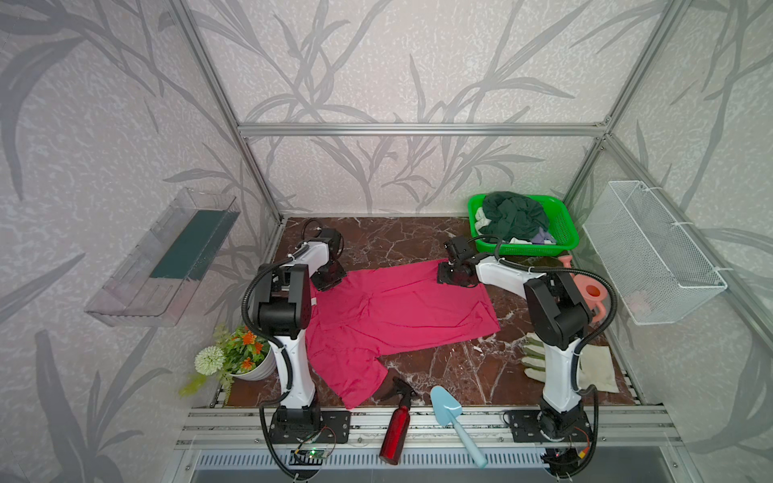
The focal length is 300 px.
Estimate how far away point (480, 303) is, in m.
0.961
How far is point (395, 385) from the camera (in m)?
0.808
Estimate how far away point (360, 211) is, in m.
1.275
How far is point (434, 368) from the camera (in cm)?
85.0
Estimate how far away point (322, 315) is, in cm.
94.2
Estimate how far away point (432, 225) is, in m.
1.212
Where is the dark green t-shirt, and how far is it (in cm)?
(512, 215), 106.5 cm
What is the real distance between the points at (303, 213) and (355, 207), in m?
0.231
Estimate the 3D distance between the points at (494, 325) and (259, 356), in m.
0.674
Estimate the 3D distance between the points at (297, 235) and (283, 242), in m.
0.059
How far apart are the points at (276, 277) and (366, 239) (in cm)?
58.8
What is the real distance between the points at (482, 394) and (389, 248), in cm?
58.5
